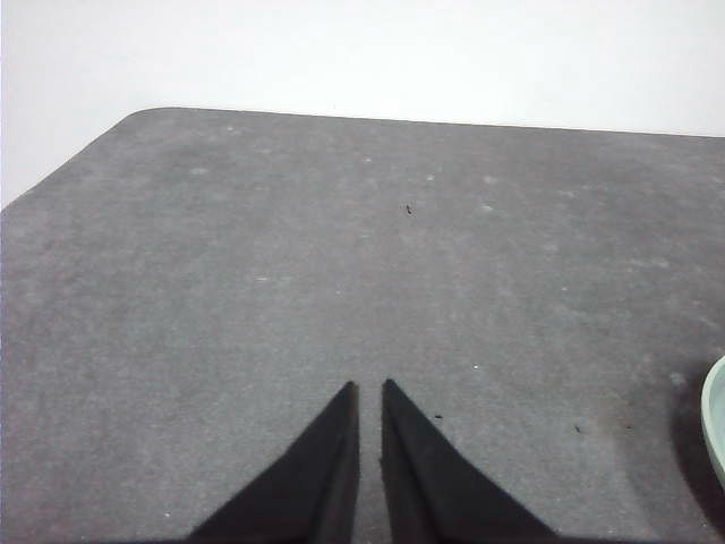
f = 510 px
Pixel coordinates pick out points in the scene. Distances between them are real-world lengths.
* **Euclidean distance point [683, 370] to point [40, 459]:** 35.3 centimeters
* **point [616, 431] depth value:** 27.2 centimeters
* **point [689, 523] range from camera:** 22.8 centimeters
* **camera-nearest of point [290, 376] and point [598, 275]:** point [290, 376]
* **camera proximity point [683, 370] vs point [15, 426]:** point [15, 426]
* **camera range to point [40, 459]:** 24.0 centimeters
